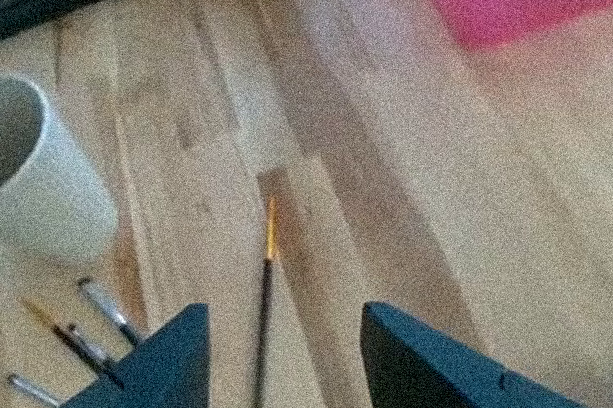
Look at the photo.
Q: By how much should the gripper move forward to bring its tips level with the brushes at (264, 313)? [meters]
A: The brushes at (264, 313) is 0.177 metres ahead.
